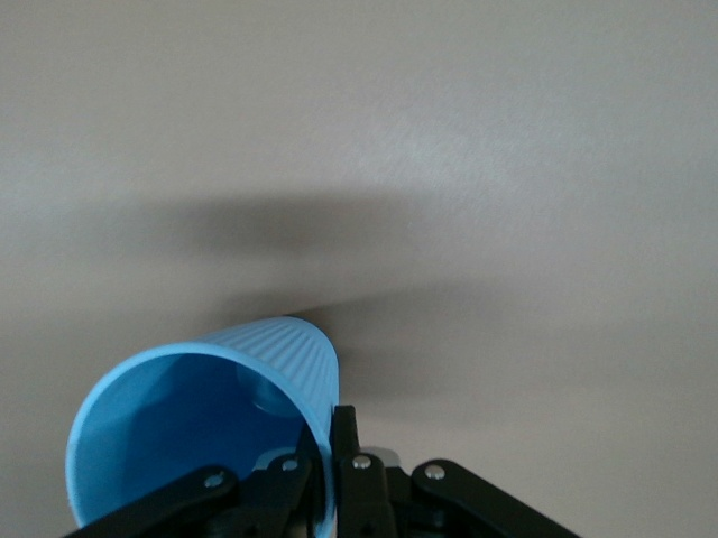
How far is the spot at pixel (37, 207) from where the picture was taken? (Unit: cm)
=> Estimated at 22.9 cm.
What's the distance to the spot at pixel (73, 507) from the camera position? (Unit: cm)
=> The camera is 13.1 cm from the spot at pixel (73, 507).
Depth estimate for the spot at pixel (166, 138), please. (Unit: cm)
=> 22.1 cm from the camera.
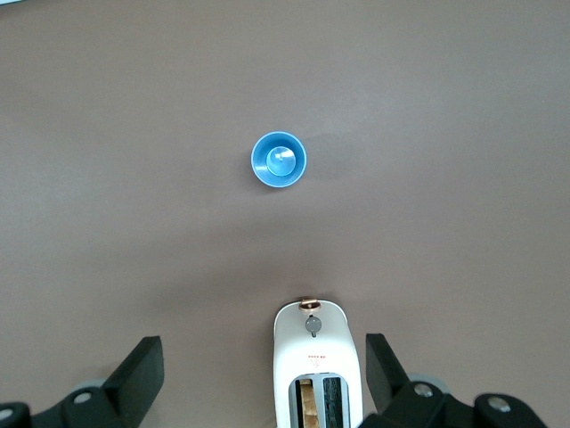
How far is the spot at pixel (269, 264) from where the picture was taken? (Unit: cm)
=> Estimated at 64.6 cm.
What's the distance to the spot at pixel (329, 347) from the camera position? (Unit: cm)
=> The camera is 50.8 cm from the spot at pixel (329, 347).
Depth estimate for the spot at pixel (371, 292), please. (Unit: cm)
=> 64.8 cm from the camera.
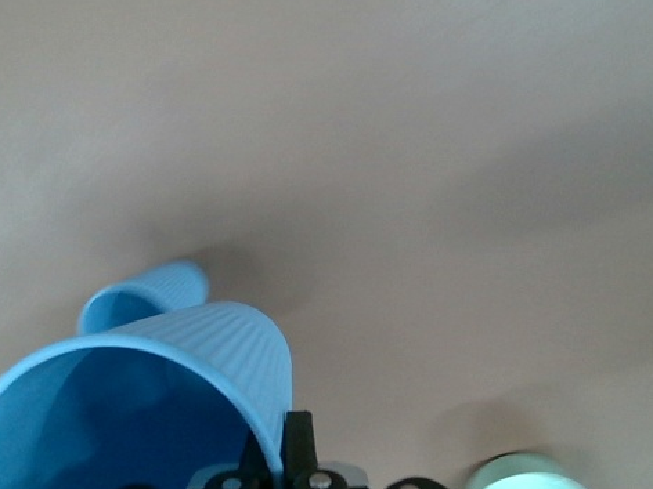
How far is the spot at pixel (372, 415) from where the picture was taken? (Unit: cm)
=> Estimated at 53.3 cm.
What's the distance to the spot at pixel (246, 293) from the camera position? (Unit: cm)
=> The camera is 50.6 cm from the spot at pixel (246, 293).
Depth estimate for the spot at pixel (276, 365), please. (Unit: cm)
=> 18.0 cm from the camera.
